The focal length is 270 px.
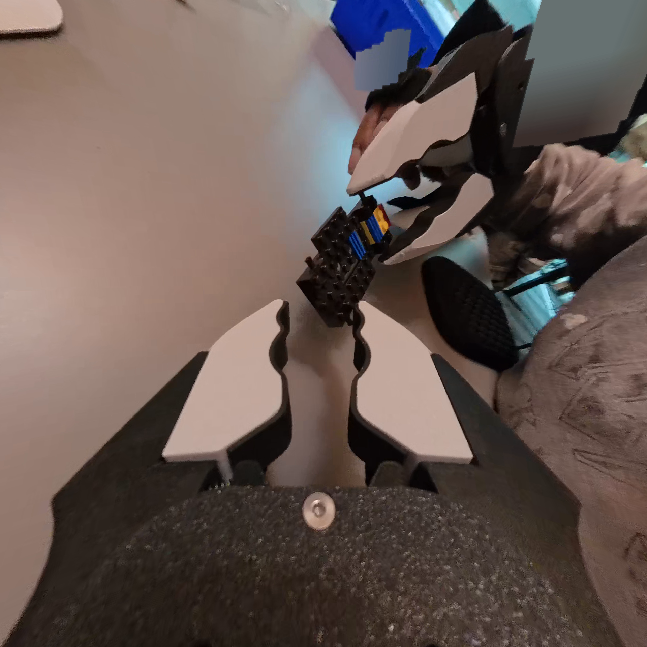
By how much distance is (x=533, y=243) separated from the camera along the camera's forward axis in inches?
14.43

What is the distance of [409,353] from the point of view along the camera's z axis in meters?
0.094

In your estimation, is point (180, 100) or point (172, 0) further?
point (172, 0)

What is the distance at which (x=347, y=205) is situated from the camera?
0.911 ft

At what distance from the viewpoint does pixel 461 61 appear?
145mm

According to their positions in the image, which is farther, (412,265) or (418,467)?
(412,265)

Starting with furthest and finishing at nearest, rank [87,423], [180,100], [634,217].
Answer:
1. [634,217]
2. [180,100]
3. [87,423]

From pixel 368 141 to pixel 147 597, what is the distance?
215 mm

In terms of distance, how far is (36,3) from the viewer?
0.485 ft

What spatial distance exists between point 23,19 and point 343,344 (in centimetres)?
24.8

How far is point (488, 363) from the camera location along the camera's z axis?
32.8 centimetres

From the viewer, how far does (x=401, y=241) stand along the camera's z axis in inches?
7.19

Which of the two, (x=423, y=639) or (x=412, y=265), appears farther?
(x=412, y=265)

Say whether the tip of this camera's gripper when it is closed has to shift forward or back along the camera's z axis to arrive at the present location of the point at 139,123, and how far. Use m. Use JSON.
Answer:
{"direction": "forward", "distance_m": 0.019}

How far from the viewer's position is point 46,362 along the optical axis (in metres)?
0.099

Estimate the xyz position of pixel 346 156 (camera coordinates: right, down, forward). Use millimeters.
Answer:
(27, -197, 321)

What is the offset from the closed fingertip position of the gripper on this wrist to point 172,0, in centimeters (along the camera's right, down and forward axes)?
(-12.7, -26.4, 8.6)

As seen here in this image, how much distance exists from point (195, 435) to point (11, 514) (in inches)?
2.85

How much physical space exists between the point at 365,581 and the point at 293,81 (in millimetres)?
421

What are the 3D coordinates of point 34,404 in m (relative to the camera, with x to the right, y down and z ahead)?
(-0.099, 0.028, 0.094)

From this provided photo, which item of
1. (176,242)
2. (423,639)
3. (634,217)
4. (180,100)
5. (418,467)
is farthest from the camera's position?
(634,217)

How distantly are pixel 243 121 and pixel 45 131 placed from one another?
0.140 metres

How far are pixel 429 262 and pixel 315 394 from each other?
0.764 ft

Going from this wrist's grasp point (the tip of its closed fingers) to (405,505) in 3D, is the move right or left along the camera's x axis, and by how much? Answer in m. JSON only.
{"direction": "right", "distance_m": 0.016}

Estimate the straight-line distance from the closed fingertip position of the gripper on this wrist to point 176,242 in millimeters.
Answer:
87

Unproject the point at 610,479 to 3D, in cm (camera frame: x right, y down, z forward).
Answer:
(21.5, 11.7, 20.4)

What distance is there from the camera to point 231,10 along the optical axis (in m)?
0.287
